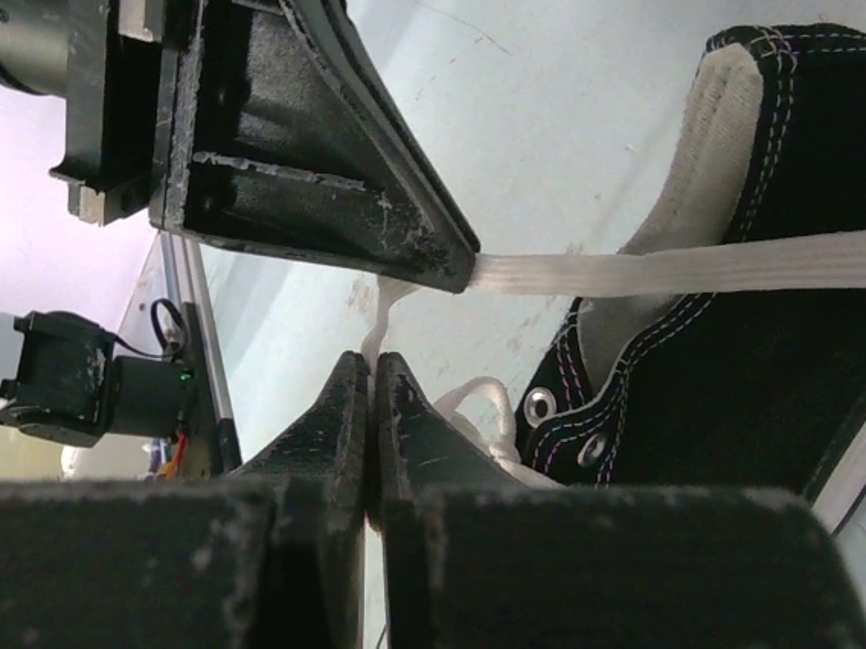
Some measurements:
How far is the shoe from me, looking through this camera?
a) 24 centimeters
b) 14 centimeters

b) 14 centimeters

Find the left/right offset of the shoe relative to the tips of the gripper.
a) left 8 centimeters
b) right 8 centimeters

b) right 8 centimeters

